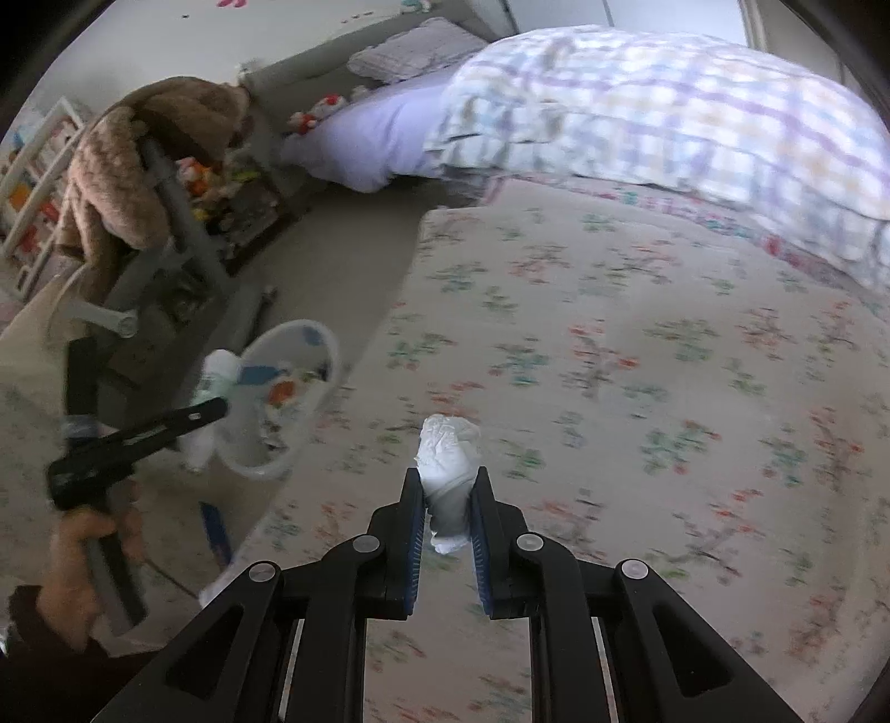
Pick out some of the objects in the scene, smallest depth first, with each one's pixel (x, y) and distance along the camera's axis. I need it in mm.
blue object: [311, 336]; 371 mm
white trash bin: [306, 344]; 388 mm
blue object: [255, 375]; 390 mm
blue object: [219, 544]; 591 mm
red stuffed toy: [301, 123]; 909 mm

